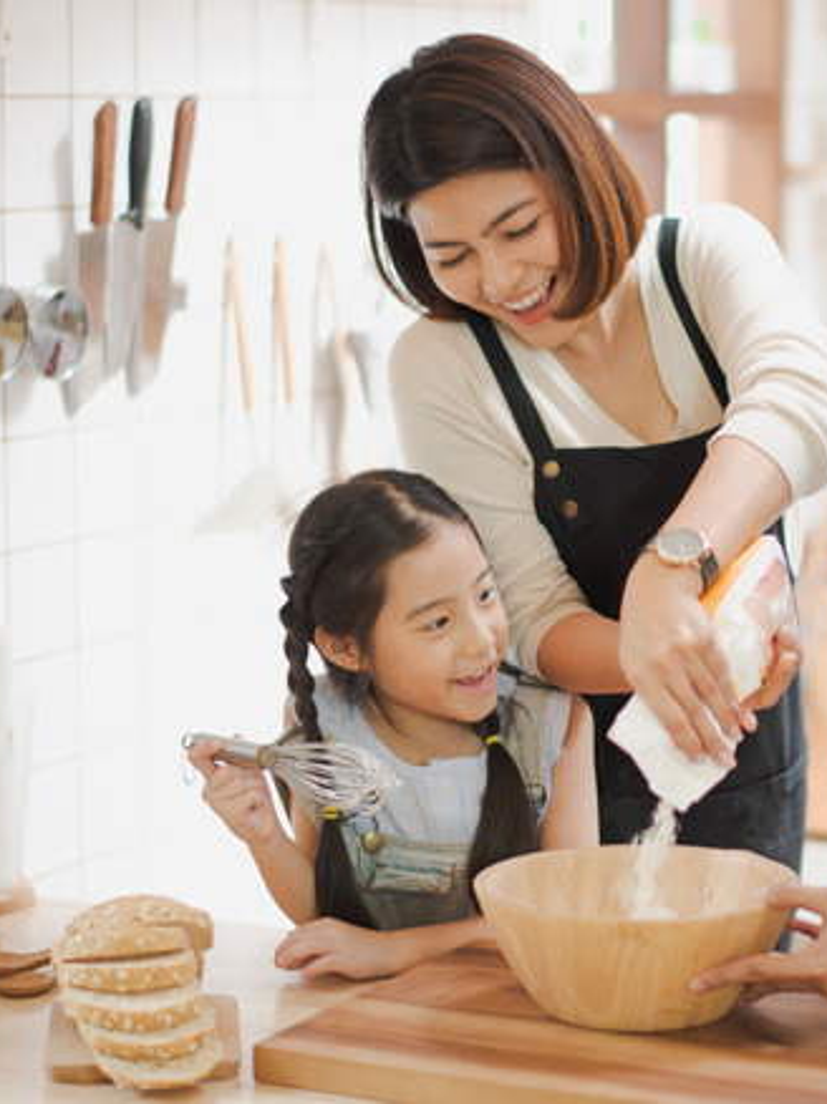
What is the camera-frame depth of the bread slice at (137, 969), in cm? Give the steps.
Edges: (58, 982), (202, 967)
Actual size across the line of sight ≈ 10.1 cm
Apparent size = √((202 - 58)² + (982 - 967)²) = 145 px
Focal length ≈ 2060 px
Depth = focal length × actual size / apparent size = 2060 × 10.1 / 145 = 143.5 cm
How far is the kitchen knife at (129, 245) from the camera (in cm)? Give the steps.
Edges: (140, 97), (129, 391)
Actual size across the line of sight ≈ 31.6 cm
Apparent size = √((140 - 129)² + (391 - 97)²) = 294 px
Depth = focal length × actual size / apparent size = 2060 × 31.6 / 294 = 221.4 cm
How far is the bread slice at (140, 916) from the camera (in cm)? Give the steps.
Edges: (67, 925), (213, 941)
Actual size across the line of sight ≈ 11.4 cm
Apparent size = √((213 - 67)² + (941 - 925)²) = 147 px
Depth = focal length × actual size / apparent size = 2060 × 11.4 / 147 = 159.8 cm
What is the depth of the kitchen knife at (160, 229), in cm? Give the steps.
Edges: (175, 112), (158, 372)
Actual size across the line of sight ≈ 28.7 cm
Apparent size = √((175 - 158)² + (372 - 112)²) = 261 px
Depth = focal length × actual size / apparent size = 2060 × 28.7 / 261 = 226.5 cm
